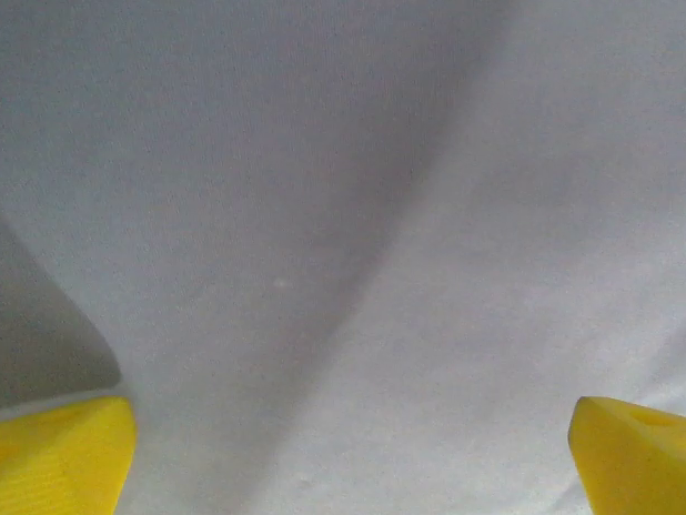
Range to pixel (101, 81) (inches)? 2.8 in
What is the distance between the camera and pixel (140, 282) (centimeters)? 8.8 cm
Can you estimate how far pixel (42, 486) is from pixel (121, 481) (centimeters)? 2.5 cm
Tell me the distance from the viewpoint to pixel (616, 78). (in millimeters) 104 mm
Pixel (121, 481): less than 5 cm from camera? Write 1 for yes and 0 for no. 0
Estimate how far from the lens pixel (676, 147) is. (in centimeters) 11.9 cm
